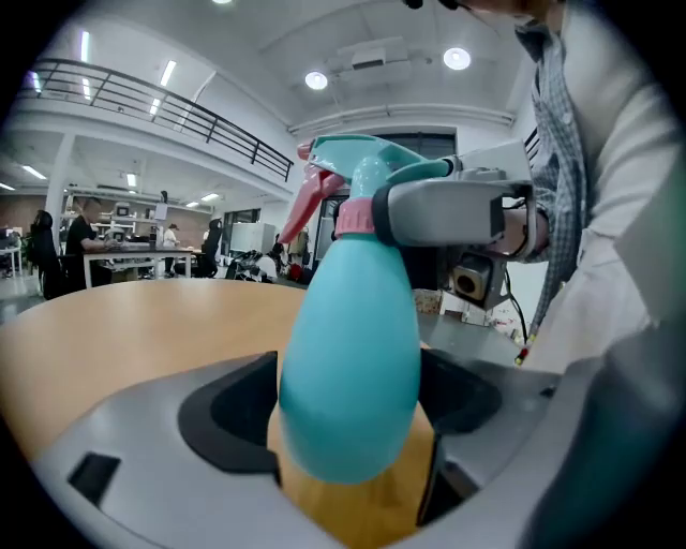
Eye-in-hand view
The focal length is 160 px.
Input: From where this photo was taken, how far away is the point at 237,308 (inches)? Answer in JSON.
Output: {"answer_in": 14.4}
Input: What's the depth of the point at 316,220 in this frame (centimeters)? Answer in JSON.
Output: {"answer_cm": 386.9}
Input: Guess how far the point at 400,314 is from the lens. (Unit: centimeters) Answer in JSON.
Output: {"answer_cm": 6.3}
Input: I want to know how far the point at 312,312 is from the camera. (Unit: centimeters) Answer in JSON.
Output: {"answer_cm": 6.6}
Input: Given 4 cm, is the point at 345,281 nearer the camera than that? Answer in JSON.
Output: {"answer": false}
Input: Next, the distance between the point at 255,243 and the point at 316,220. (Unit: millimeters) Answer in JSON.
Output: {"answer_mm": 1781}
